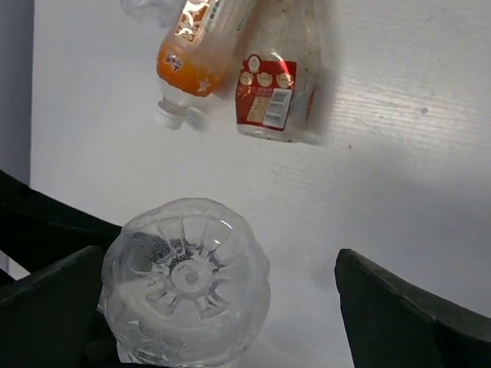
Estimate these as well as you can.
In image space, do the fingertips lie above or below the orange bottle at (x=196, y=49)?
below
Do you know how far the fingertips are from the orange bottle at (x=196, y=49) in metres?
0.253 metres
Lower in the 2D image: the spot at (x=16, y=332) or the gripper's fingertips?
the spot at (x=16, y=332)
